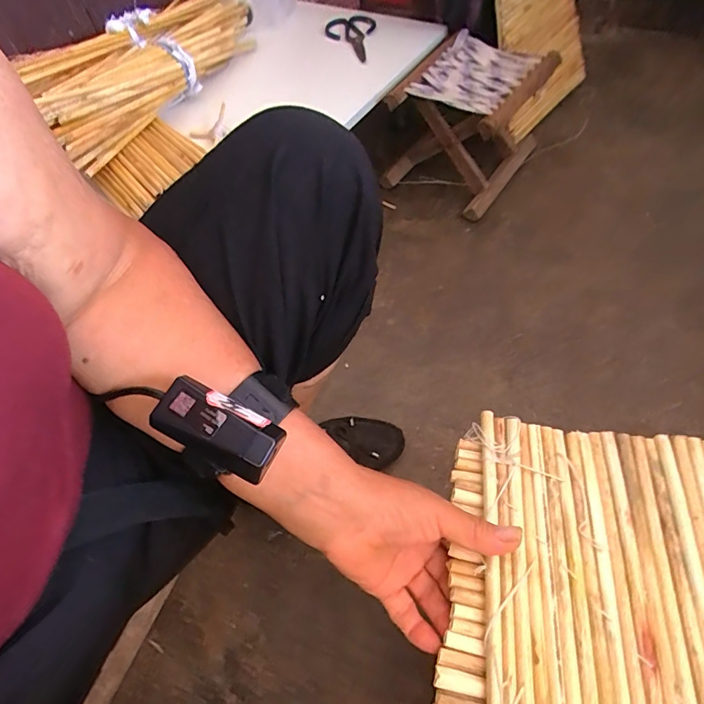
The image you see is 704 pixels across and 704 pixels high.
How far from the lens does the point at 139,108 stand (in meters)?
0.65

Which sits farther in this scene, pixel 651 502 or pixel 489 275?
pixel 489 275

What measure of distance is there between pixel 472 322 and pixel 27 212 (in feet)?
2.14

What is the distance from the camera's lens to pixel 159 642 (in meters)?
0.51

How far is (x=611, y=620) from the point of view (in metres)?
0.28

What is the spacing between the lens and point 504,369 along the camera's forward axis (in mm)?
682

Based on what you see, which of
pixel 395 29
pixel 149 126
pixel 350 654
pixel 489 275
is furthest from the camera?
pixel 395 29

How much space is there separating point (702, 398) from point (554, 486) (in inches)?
19.75

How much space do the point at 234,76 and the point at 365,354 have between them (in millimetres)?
757

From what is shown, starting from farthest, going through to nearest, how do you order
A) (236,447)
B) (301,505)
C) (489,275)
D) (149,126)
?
(489,275) → (149,126) → (301,505) → (236,447)

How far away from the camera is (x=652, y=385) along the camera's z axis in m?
0.66

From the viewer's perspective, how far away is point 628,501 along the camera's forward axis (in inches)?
12.39

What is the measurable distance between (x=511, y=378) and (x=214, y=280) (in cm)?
51.0

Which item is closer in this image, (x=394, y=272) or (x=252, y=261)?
(x=252, y=261)

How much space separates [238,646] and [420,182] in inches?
34.19

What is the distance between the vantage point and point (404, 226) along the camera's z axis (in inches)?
34.39

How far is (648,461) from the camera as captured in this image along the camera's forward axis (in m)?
0.33

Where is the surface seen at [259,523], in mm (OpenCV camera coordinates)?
(-124, 228, 582)

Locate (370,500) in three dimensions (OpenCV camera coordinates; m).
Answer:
(0.012, 0.093, 0.275)

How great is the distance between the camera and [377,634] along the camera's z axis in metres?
0.51

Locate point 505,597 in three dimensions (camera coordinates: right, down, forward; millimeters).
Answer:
(99, 159, 283)

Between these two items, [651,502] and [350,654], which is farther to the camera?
[350,654]

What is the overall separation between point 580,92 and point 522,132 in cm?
29.3
